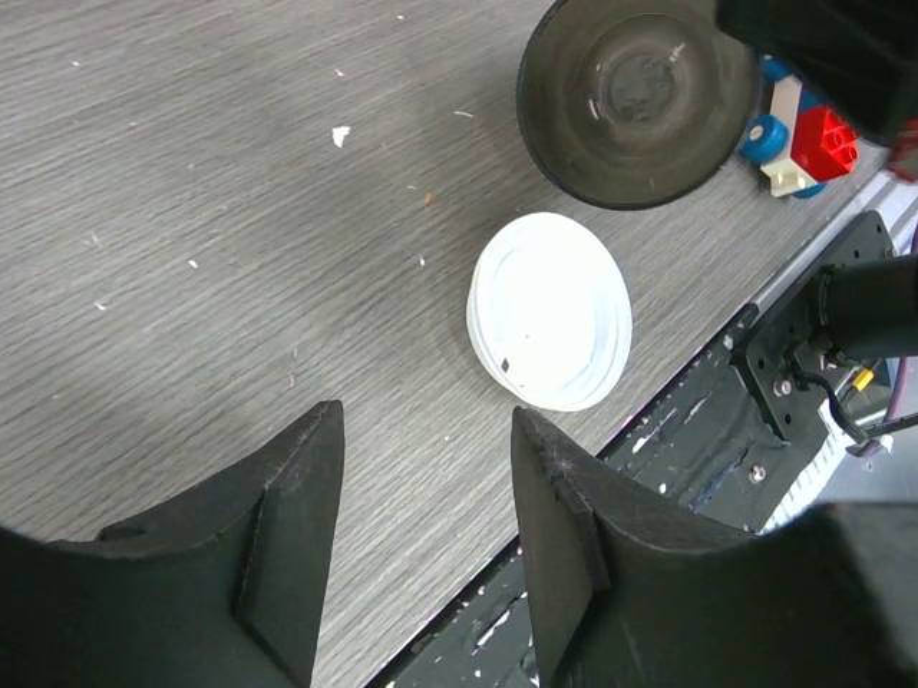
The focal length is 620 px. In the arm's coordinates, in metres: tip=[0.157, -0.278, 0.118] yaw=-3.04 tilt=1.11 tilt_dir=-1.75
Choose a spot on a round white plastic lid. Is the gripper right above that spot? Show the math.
Round white plastic lid: at (548, 308)
Going straight down, the gripper lands at: (296, 433)
Offset right in the image ≈ 0.120 m
Offset up in the image ≈ 0.061 m
Image right, in the arm's axes = (cos(yaw), sin(yaw)) = (cos(-3.04), sin(-3.04)) = (-0.995, -0.101)
Image up, in the arm's axes = (-sin(yaw), cos(yaw)) = (0.101, -0.995)
Move = offset right × image right + offset up × image up = 0.120 × (-0.995, -0.101) + 0.061 × (0.101, -0.995) = (-0.113, -0.073) m
Goal = tip + move = (0.157, -0.278) + (-0.113, -0.073) = (0.044, -0.351) m
Length of the move = √((-0.113)² + (-0.073)²) = 0.135 m
Lined up (within 0.02 m)? 0.135 ≥ 0.02, so no
